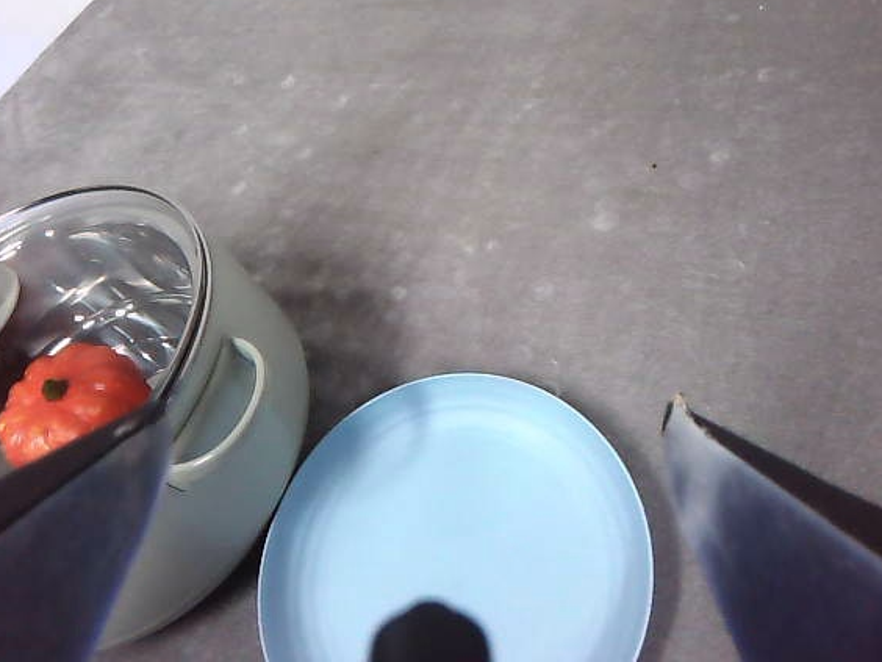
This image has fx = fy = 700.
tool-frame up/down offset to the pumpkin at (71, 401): down by 12 cm
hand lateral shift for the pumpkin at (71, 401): left by 19 cm
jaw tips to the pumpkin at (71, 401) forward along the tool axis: 21 cm
